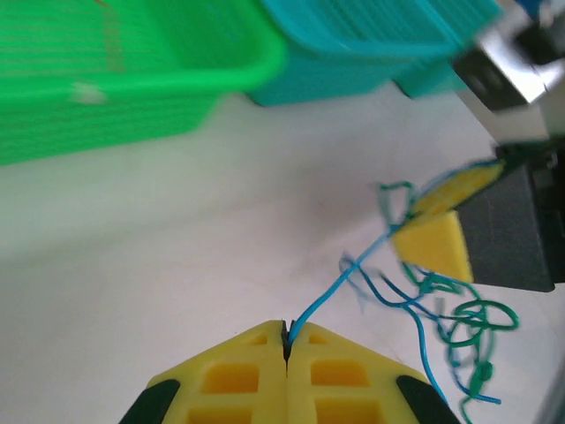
Prompt: What's the camera depth reading for the surface at (x=394, y=70)?
1. 38.7 cm 2. 18.8 cm
Response: 1

Prompt: What's the camera depth reading for the surface at (x=158, y=327)?
1. 7.9 cm 2. 13.0 cm 3. 4.7 cm 4. 21.5 cm
Response: 4

Prompt: What's the camera depth reading for the surface at (x=516, y=358)?
1. 33.7 cm 2. 9.0 cm 3. 17.4 cm 4. 4.6 cm
Response: 1

Prompt: What's the camera depth reading for the surface at (x=113, y=342)?
1. 20.1 cm 2. 9.6 cm 3. 4.6 cm 4. 2.2 cm
Response: 1

